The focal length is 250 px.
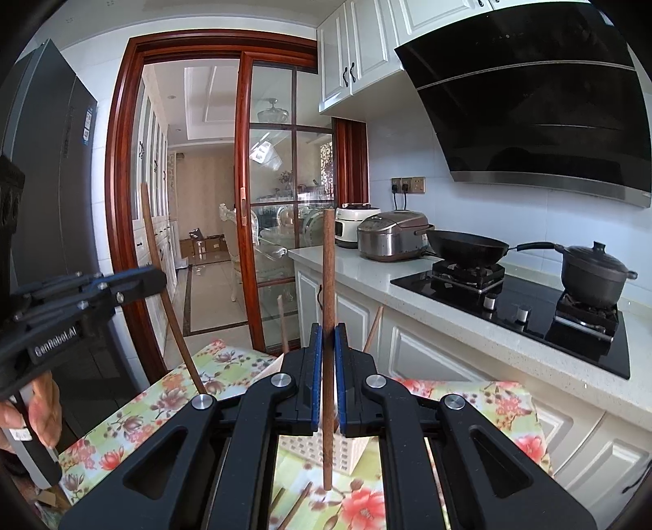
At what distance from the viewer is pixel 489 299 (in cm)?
52.1

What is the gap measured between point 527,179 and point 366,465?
96.0 cm

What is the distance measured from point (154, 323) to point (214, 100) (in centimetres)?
294.9

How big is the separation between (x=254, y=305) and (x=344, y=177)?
93.4cm

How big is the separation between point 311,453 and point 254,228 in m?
1.286

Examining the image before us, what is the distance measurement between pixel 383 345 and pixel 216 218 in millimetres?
4278

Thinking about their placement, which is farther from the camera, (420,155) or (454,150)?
(420,155)

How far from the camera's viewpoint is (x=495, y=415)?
12.63 inches

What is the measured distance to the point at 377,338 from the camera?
2.596 ft

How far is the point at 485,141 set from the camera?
684 millimetres

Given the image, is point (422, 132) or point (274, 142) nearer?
point (422, 132)

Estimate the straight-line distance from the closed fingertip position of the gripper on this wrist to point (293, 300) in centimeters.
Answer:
150.1

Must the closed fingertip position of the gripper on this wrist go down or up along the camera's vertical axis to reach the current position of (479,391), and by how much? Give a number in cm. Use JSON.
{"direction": "down", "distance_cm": 20.4}

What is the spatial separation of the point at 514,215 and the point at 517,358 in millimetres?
668

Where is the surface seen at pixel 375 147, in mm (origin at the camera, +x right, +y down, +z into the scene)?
(289, -745, 1397)

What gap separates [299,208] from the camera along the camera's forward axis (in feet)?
4.921

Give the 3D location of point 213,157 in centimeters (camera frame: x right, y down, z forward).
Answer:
(-209.9, -204.9, 394.4)

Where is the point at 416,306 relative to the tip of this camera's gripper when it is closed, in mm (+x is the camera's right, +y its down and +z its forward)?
(222, 56, 479)

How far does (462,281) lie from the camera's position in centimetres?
71.5

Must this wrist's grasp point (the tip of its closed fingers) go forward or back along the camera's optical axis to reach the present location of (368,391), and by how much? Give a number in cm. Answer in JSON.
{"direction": "back", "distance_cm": 5.3}

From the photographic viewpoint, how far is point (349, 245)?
1.297 m

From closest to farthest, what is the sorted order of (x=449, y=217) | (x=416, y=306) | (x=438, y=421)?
(x=438, y=421)
(x=416, y=306)
(x=449, y=217)

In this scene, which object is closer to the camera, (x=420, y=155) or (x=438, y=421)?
(x=438, y=421)

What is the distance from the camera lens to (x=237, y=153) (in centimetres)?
123.3

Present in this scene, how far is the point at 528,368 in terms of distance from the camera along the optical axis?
0.340 m

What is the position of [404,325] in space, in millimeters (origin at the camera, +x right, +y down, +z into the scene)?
(216, 159, 678)

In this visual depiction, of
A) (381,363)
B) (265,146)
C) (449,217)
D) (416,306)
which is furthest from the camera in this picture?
(265,146)
